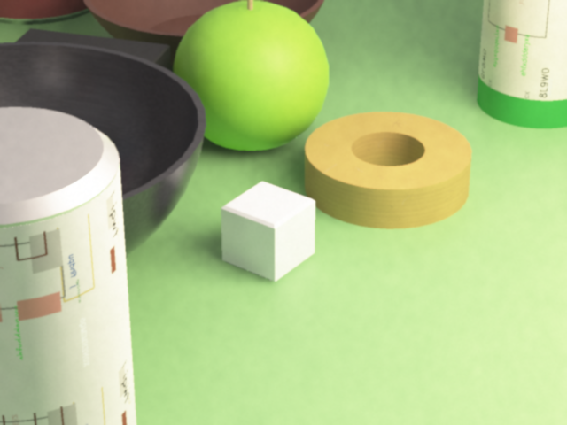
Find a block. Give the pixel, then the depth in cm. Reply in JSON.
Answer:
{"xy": [267, 230], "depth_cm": 56.2}

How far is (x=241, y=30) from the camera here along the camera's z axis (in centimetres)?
63.3

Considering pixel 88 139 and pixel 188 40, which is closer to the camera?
pixel 88 139

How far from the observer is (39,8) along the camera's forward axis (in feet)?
2.584

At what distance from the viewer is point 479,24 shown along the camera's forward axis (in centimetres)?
79.6

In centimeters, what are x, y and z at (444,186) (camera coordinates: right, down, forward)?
(6.7, -1.1, 60.6)

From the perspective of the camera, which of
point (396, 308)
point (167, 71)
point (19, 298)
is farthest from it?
point (167, 71)

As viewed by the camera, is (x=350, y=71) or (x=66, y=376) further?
(x=350, y=71)

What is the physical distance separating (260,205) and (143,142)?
0.238ft

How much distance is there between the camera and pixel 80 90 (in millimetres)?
634

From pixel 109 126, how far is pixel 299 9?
0.180 meters

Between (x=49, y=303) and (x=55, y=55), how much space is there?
25.6cm

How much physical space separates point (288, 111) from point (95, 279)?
24.6 centimetres

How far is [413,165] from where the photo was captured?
2.024ft

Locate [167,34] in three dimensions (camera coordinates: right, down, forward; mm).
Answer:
(-56, -86, 702)

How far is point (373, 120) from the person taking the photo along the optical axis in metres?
0.653

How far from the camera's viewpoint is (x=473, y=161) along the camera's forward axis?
0.660m

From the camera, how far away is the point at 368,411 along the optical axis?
1.649 feet
